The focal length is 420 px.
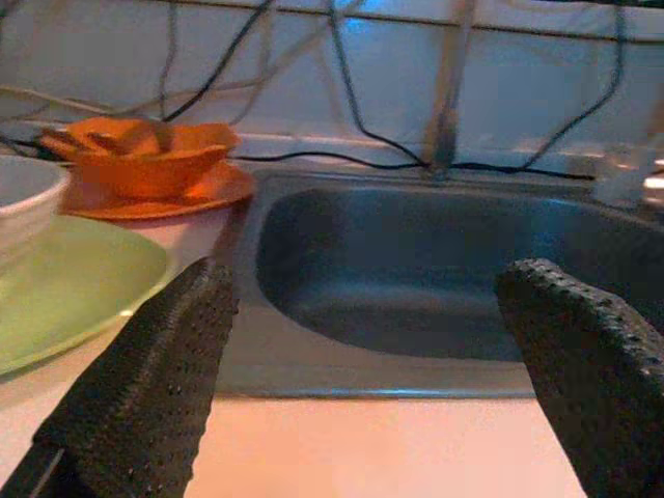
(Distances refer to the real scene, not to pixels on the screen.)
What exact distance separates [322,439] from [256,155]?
48.0 centimetres

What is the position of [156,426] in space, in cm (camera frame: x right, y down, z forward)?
(-2.7, 2.8, 6.5)

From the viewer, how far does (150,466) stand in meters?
0.063

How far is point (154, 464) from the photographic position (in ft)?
0.211

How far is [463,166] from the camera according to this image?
62.1 centimetres

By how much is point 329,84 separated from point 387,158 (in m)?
0.129

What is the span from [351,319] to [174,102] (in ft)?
1.205

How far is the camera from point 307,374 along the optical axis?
209 mm

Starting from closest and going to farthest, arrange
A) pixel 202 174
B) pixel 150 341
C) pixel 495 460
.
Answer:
pixel 150 341, pixel 495 460, pixel 202 174

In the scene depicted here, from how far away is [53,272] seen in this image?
26.5 cm

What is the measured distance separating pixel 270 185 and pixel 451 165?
0.916 ft

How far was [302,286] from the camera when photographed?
1.758 ft

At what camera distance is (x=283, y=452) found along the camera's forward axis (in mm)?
167

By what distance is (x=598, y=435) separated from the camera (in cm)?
6.8

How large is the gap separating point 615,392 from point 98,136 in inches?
19.86

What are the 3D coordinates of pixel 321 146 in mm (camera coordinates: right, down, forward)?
(-18, -144, 600)

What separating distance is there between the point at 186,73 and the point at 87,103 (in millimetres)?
142

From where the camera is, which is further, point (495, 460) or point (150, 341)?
point (495, 460)

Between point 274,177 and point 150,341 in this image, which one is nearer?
point 150,341

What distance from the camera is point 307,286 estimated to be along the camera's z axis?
542mm

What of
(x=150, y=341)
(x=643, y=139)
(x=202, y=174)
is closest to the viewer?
(x=150, y=341)

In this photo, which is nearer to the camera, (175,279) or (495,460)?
(175,279)

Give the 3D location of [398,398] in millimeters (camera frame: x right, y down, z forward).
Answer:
(31, 71, 197)
